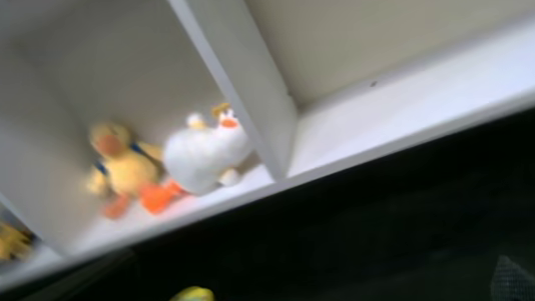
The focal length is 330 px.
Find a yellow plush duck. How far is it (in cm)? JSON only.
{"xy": [125, 171], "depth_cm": 46.0}
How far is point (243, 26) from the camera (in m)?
0.37
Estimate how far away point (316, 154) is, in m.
0.34
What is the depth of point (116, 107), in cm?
48.8
